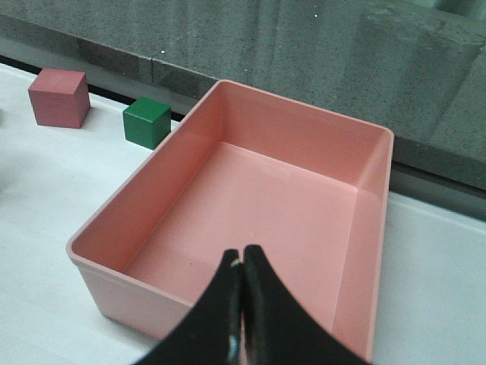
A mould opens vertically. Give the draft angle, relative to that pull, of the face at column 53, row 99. roughly 1 deg
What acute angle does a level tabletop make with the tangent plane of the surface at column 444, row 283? roughly 0 deg
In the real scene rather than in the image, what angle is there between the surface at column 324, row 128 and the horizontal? roughly 88 deg
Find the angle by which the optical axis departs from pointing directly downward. roughly 47 deg
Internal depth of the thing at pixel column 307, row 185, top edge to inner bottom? roughly 94 millimeters
